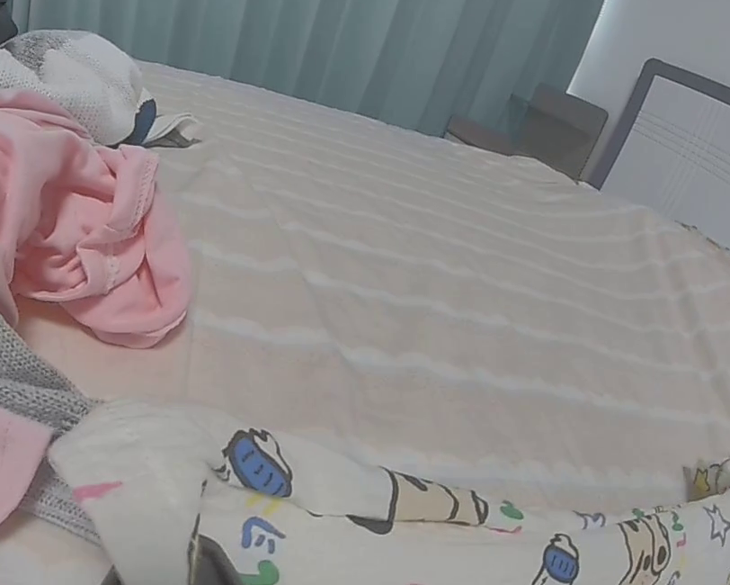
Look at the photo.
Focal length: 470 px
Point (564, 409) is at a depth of three hundred forty-six millimetres.
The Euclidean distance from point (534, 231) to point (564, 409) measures four hundred forty-seven millimetres.
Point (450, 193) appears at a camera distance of seven hundred forty-eight millimetres.
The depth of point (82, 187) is one hundred ninety-five millimetres.
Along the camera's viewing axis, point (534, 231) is seven hundred forty-three millimetres out.
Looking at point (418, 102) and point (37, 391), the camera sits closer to point (37, 391).
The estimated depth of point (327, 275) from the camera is three hundred fifty-four millimetres.
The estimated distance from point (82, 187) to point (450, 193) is six hundred twenty-three millimetres.
